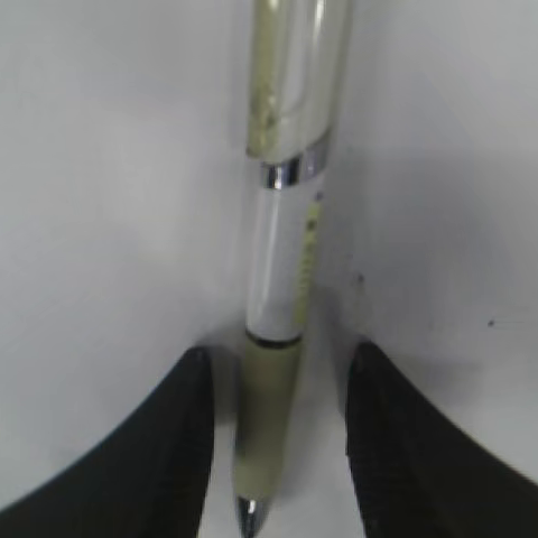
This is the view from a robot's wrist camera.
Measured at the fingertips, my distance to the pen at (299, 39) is 0.07 meters.
